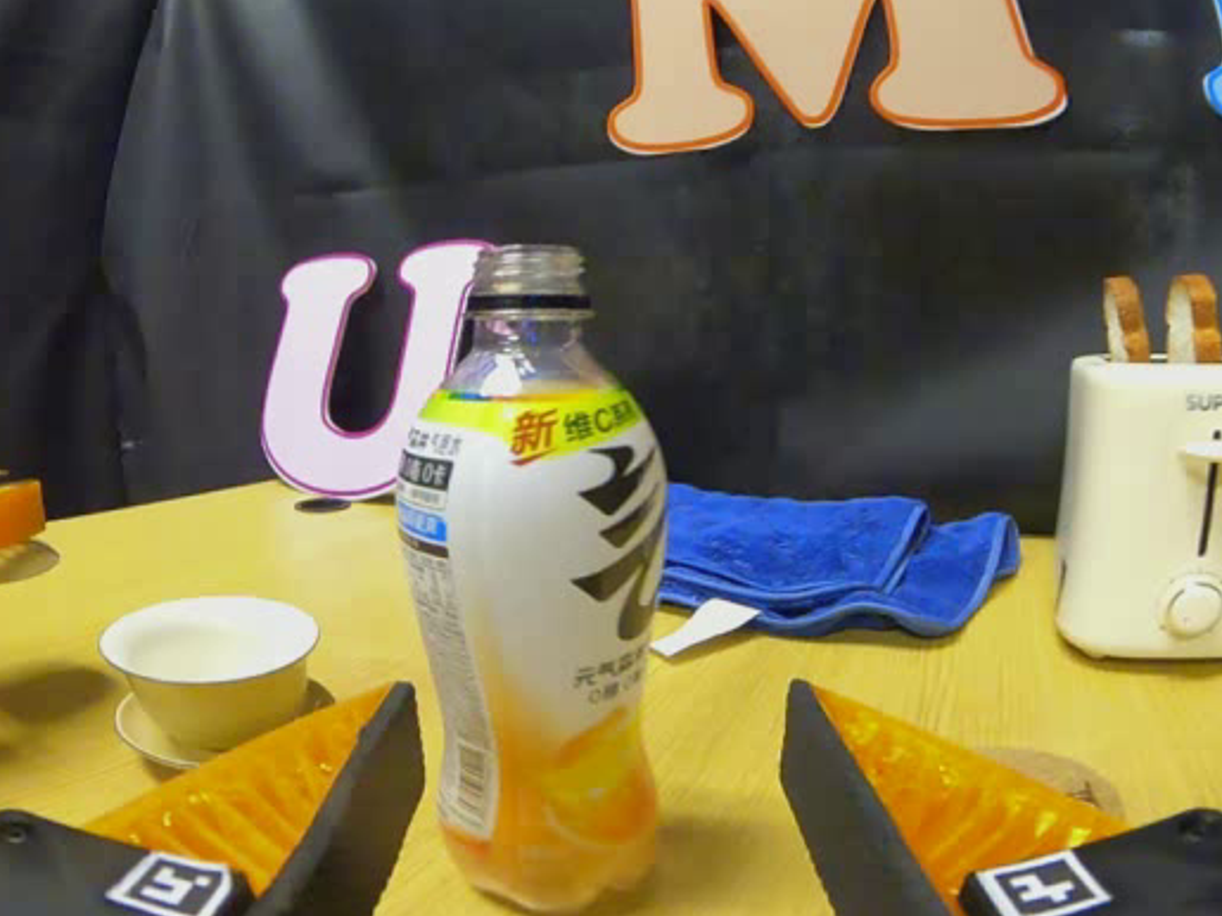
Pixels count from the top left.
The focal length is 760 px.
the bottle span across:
6 centimeters.
